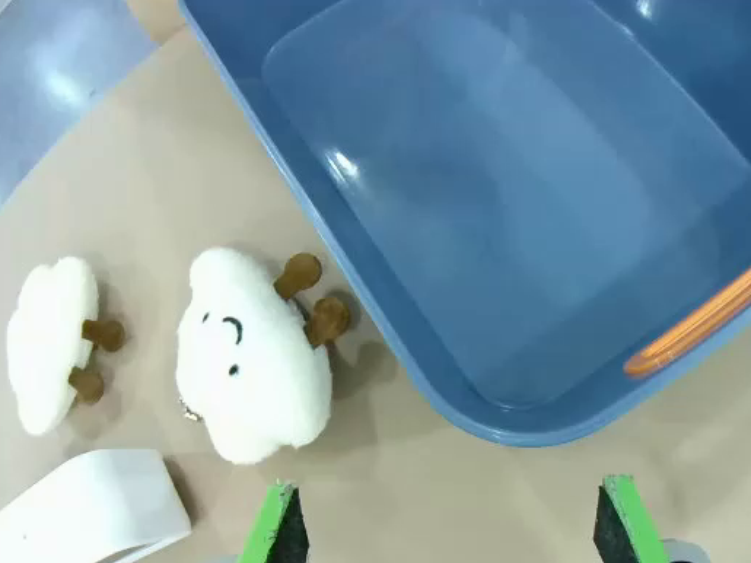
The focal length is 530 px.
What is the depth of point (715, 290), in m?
0.229
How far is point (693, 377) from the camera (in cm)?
23.3
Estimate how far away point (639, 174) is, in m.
0.240
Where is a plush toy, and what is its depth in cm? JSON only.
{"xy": [254, 365], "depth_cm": 20.8}
